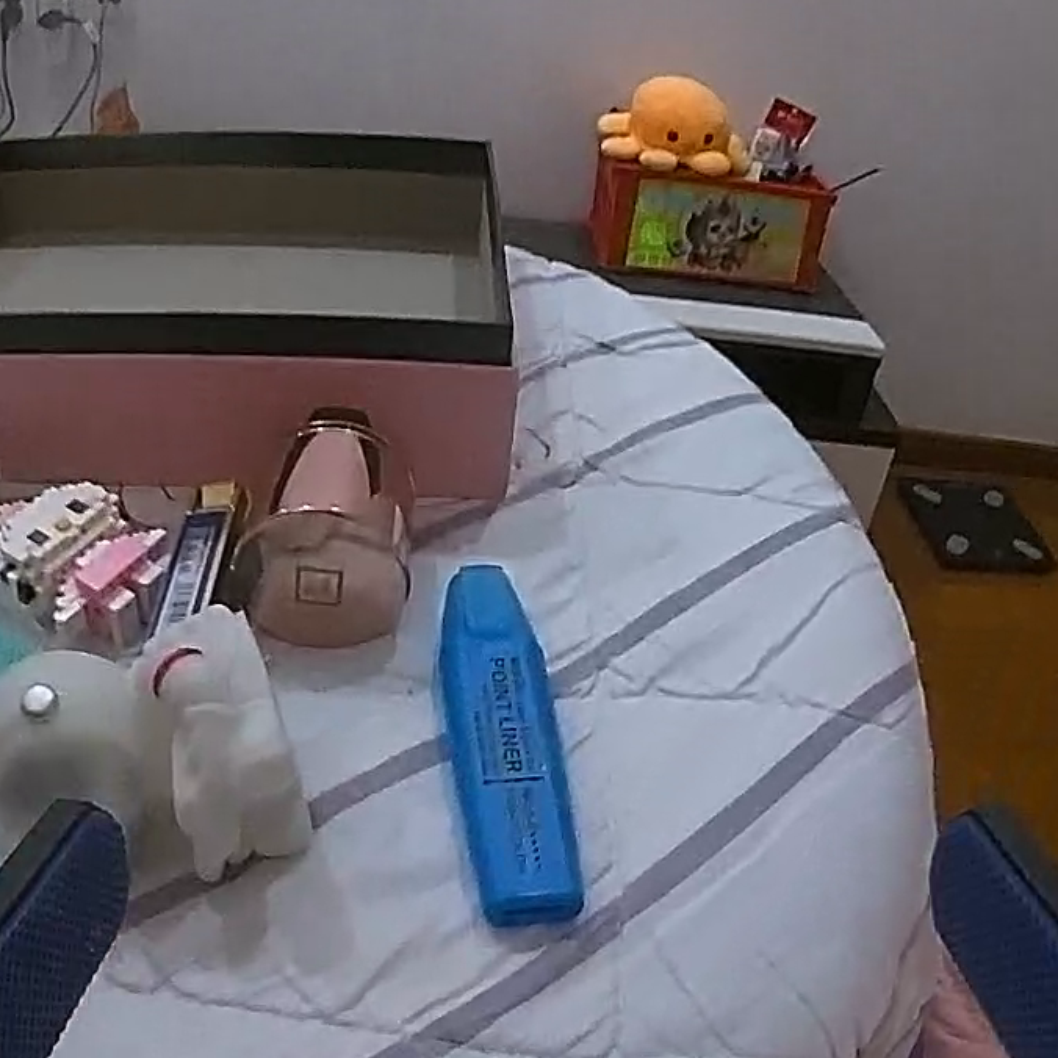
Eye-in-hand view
Question: Pulled directly away from the camera, would the blue marker @ (493, 686) lead the way ahead of the orange plush @ (676, 121)?
a) yes
b) no
Answer: b

Question: If the two objects switched spots, which would shift right in the camera's view, the orange plush @ (676, 121) or the blue marker @ (493, 686)?
a) the blue marker
b) the orange plush
Answer: a

Question: If the picture were rotated 90 degrees clockwise, would the blue marker @ (493, 686) appear above or below the orange plush @ (676, 121)?
a) above
b) below
Answer: a

Question: If a radar at the camera scanned the scene, which of the blue marker @ (493, 686) or the orange plush @ (676, 121) would give the longer echo delay?
a) the blue marker
b) the orange plush
Answer: b

